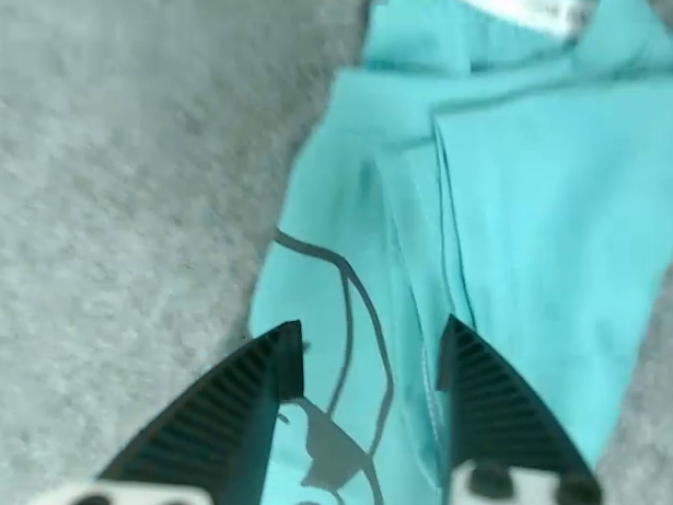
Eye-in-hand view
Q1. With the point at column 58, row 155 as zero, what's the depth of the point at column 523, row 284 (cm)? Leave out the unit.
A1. -3.9

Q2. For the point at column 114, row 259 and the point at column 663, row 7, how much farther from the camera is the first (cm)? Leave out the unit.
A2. 3.9

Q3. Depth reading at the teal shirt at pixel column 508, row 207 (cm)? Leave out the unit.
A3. 15.6

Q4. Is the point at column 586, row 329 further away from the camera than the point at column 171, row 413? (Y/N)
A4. Y.

